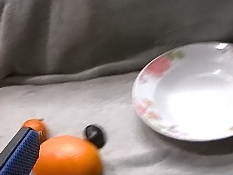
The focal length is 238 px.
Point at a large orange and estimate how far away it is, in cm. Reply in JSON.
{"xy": [69, 164], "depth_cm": 19.8}
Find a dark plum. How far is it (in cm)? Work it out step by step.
Location: (95, 133)
Edge pixels: (85, 126), (105, 142)
Apparent size = sqrt((105 - 85)^2 + (142 - 126)^2) = 26 px
Real size ≈ 3.1 cm
Depth = focal length * real size / apparent size = 238 * 3.1 / 26 = 28.4 cm
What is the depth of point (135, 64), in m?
0.392
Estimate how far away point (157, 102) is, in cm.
29.6
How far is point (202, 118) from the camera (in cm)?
27.0
